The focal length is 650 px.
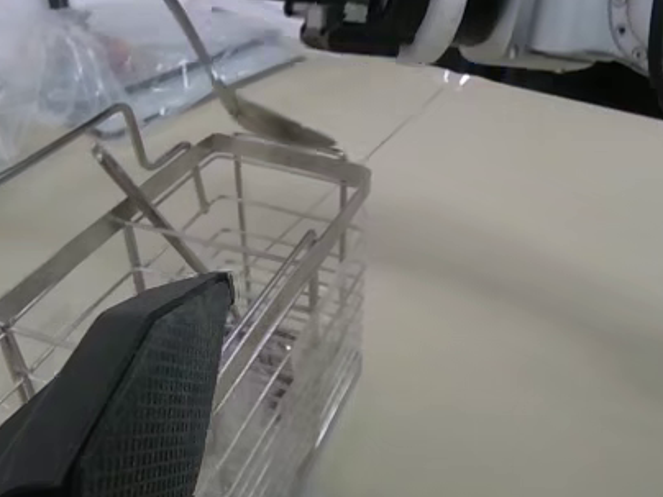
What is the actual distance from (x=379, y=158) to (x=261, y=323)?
41.2 cm

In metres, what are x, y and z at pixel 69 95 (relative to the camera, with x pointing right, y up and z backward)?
(-0.226, 0.133, -0.584)

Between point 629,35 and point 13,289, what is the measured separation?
0.785ft

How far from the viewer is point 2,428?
6.6 cm

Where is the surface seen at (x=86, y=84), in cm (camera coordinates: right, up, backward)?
(-21.2, 14.3, -58.3)

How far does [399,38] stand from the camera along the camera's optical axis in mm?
248

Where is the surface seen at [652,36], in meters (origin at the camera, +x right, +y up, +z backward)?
(0.118, 0.079, -0.227)

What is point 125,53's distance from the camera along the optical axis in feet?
2.052

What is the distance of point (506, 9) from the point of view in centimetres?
24.8

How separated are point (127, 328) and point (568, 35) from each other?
0.227m

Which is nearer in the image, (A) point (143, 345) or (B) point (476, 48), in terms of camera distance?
(A) point (143, 345)

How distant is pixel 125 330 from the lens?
0.249 feet

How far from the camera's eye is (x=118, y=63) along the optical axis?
2.005 ft

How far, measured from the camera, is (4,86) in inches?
21.54

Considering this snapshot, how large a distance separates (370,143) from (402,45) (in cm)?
36.7

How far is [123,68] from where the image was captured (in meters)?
0.610

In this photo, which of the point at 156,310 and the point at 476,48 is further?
the point at 476,48

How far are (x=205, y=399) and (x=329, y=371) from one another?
0.753 ft

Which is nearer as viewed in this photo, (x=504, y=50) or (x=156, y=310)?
(x=156, y=310)

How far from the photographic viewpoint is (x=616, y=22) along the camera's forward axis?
24.1cm

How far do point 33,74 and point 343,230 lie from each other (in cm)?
43.6
